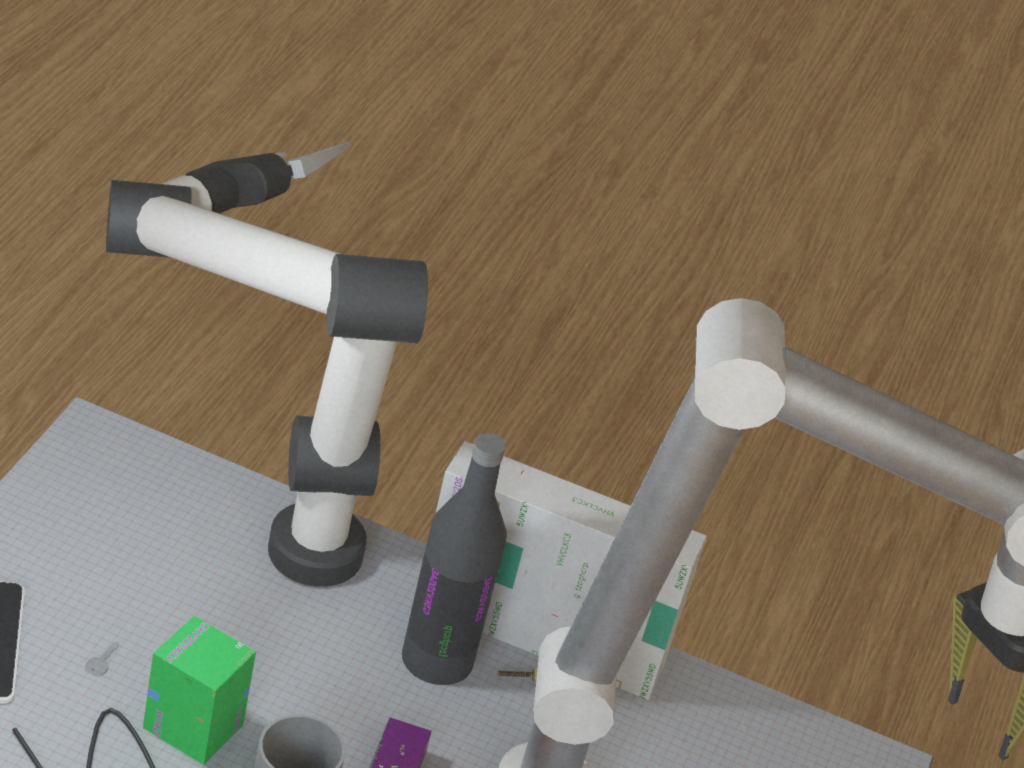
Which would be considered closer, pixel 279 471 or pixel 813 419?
pixel 813 419

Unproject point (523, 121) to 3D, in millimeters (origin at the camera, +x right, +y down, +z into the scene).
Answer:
(21, -485, 4557)

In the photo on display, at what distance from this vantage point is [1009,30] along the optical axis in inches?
203.20

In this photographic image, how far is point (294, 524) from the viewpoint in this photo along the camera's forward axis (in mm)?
2592

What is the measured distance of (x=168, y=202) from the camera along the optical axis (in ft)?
8.551

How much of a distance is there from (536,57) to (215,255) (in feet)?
7.595

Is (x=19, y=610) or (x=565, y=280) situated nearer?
(x=19, y=610)

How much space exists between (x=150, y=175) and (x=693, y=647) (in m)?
1.309

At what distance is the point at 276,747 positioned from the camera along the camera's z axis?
2363 millimetres

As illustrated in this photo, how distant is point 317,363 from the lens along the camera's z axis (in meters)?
3.920

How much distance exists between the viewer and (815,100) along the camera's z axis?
480.5cm

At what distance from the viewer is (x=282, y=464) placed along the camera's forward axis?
3725 mm

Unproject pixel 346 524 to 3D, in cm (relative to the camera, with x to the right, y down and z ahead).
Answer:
(-17.4, 14.7, 258.5)

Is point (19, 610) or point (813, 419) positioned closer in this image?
point (813, 419)

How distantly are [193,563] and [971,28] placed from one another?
118.20 inches

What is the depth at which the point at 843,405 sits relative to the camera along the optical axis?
6.763 feet

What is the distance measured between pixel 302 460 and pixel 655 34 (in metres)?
2.551
